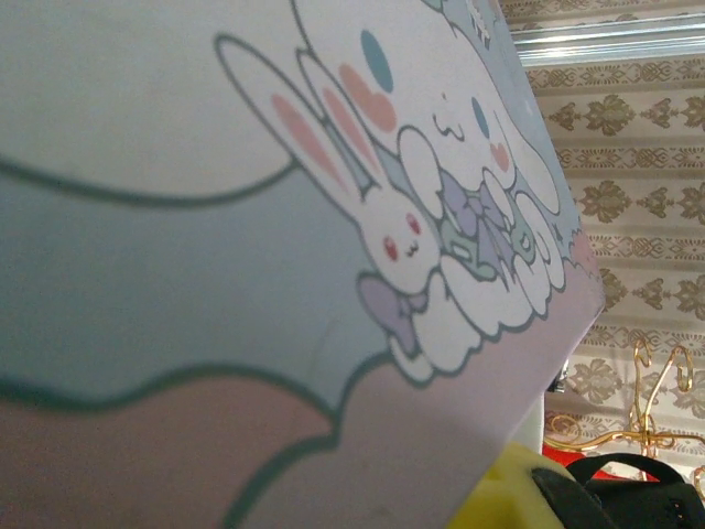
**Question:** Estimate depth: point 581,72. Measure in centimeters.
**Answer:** 70.6

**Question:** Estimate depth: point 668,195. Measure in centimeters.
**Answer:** 65.3

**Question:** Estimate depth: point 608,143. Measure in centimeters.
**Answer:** 68.4

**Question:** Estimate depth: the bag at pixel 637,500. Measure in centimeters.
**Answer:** 21.6

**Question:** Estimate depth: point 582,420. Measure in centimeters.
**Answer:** 65.7

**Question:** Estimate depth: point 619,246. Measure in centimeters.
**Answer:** 66.6

